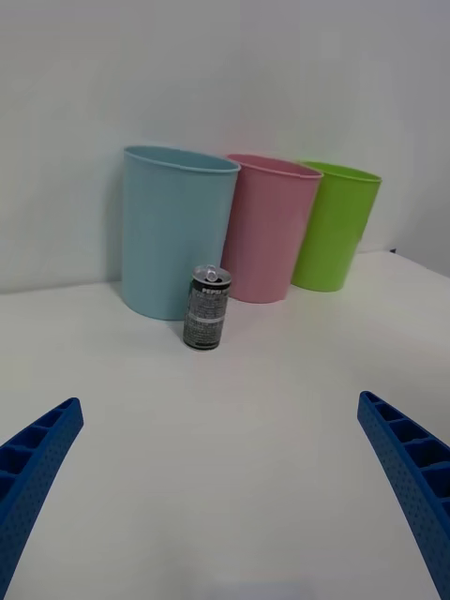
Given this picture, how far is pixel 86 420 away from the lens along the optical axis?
1.171 ft

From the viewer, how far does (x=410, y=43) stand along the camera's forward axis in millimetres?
730

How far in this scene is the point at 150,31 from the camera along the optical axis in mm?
490

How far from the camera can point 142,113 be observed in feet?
1.75

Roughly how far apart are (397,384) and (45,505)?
420 mm

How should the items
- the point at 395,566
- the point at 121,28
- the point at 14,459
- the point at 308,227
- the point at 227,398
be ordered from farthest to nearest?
1. the point at 308,227
2. the point at 121,28
3. the point at 227,398
4. the point at 395,566
5. the point at 14,459

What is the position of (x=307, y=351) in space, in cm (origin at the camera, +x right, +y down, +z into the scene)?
(11.9, 7.0, 52.6)

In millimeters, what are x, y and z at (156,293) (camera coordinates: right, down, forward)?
(-97, -12, 530)

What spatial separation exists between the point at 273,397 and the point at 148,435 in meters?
0.15

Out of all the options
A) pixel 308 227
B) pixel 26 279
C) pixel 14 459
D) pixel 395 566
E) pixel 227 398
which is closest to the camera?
pixel 14 459

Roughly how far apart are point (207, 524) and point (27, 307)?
0.39m

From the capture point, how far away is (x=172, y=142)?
0.58 meters

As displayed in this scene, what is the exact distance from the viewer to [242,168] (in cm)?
54.6

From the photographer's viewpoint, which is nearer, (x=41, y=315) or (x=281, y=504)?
(x=281, y=504)

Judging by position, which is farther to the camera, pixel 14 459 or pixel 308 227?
pixel 308 227

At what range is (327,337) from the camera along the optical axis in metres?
0.57

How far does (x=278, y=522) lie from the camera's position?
294mm

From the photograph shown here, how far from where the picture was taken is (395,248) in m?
1.07

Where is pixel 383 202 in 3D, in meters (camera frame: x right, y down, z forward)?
(0.410, -0.253, 0.938)

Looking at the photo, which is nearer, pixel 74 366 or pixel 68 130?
pixel 74 366

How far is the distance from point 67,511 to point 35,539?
2.6 centimetres

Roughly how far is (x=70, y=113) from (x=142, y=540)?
0.50 m

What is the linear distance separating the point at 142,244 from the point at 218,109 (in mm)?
268
